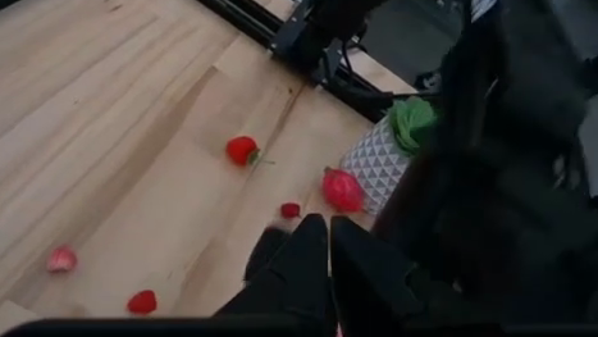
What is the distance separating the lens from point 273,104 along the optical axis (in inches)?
26.85

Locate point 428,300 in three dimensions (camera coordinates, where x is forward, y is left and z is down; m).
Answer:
(0.063, -0.020, 0.020)

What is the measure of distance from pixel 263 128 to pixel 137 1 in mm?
289

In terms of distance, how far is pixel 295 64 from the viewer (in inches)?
29.23

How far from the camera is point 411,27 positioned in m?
2.899

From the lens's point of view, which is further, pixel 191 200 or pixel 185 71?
pixel 185 71

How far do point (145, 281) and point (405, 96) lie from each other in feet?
1.716

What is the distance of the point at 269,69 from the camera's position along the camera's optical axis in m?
0.722

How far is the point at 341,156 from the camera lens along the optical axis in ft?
2.279

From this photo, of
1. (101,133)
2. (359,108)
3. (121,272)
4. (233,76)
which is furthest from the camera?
(359,108)

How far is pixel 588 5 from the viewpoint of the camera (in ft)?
14.632

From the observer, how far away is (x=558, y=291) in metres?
0.182

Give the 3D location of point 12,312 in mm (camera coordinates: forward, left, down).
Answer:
(370, 262, 131)

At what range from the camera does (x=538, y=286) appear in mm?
179

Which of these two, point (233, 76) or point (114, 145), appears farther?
point (233, 76)

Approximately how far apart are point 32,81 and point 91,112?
2.99 inches

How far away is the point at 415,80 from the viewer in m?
2.544

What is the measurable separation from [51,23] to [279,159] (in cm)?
36.5

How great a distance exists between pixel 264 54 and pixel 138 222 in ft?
1.301

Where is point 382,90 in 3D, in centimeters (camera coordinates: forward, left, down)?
(85.8, -17.1, -16.1)

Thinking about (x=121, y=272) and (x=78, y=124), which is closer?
(x=121, y=272)

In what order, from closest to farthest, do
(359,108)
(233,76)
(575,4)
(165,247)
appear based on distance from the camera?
(165,247) < (233,76) < (359,108) < (575,4)

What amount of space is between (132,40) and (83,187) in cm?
25.7
